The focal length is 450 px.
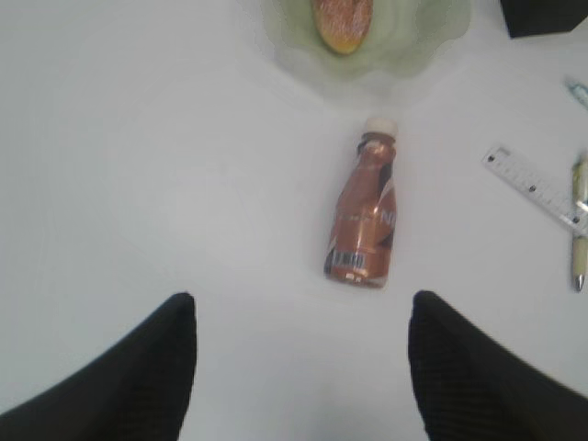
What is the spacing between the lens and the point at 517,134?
0.47 meters

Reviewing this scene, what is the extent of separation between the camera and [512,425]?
0.07m

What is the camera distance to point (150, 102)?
475mm

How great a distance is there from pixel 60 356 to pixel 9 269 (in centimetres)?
9.8

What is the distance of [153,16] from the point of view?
494mm

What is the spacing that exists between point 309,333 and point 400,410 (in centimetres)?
10.8

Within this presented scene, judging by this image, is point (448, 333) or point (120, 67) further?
point (120, 67)

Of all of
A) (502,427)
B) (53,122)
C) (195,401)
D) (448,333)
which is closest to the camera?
(502,427)

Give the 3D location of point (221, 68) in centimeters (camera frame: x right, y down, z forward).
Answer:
(-7.8, -14.7, 48.4)

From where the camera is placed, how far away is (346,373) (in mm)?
425

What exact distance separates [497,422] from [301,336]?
370mm

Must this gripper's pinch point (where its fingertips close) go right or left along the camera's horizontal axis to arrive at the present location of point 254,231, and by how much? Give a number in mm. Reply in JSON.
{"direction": "left", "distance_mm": 42}

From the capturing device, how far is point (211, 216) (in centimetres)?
45.3

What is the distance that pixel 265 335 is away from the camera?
43.0cm

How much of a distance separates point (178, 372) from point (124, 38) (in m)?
0.47

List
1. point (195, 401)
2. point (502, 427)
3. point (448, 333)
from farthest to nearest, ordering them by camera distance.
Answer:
point (195, 401), point (448, 333), point (502, 427)

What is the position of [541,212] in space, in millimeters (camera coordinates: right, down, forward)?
(249, 7, 459)

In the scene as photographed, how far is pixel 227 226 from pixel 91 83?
0.21 m

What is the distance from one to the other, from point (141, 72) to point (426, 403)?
0.46m

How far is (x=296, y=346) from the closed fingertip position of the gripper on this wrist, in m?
0.33

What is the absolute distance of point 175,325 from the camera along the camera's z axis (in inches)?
3.96

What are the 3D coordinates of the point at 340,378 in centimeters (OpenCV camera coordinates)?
(4.3, 16.2, 42.4)

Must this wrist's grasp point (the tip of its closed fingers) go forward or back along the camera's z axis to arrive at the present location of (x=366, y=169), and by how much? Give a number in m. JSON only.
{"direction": "forward", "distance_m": 0.298}

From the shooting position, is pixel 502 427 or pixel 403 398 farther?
pixel 403 398

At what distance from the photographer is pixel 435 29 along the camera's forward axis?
468mm

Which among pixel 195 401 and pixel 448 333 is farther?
pixel 195 401

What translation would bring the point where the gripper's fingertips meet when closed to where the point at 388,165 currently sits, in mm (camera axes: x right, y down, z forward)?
(85, -69, 301)
